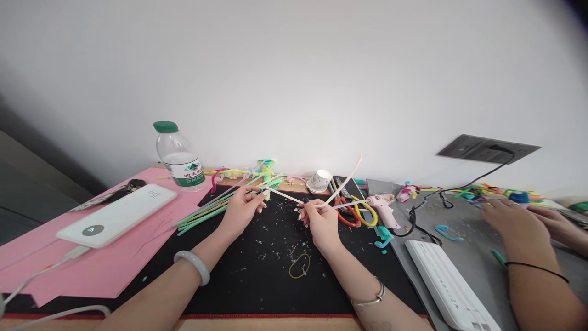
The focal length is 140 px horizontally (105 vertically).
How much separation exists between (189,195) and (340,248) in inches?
14.67

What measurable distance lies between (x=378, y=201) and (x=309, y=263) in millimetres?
267

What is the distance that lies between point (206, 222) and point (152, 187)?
163 mm

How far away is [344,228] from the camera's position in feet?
1.162

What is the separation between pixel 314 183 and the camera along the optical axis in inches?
17.45

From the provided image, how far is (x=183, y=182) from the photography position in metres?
0.340

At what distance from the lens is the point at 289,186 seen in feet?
1.508

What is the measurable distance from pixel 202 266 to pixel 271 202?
0.675 ft

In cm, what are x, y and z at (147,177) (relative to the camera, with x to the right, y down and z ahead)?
(-40.4, 4.2, 39.9)

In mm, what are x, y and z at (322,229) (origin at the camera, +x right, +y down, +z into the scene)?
(51, 154, 263)

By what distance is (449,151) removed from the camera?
429 mm

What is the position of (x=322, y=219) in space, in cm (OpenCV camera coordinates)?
(5.4, 13.5, 27.5)

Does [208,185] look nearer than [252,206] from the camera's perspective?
No

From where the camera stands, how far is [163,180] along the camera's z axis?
391 mm

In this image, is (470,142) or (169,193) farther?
(470,142)

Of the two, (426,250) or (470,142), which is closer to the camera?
(426,250)

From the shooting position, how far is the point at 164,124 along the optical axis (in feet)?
0.836

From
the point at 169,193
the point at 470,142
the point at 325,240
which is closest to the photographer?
the point at 325,240

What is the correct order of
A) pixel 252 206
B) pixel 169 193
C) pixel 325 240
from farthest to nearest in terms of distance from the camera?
pixel 169 193 > pixel 252 206 > pixel 325 240

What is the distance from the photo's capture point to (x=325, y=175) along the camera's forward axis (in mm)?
427

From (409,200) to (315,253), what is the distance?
15.22 inches

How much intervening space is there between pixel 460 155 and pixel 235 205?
0.657 m

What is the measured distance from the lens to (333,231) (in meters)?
0.266
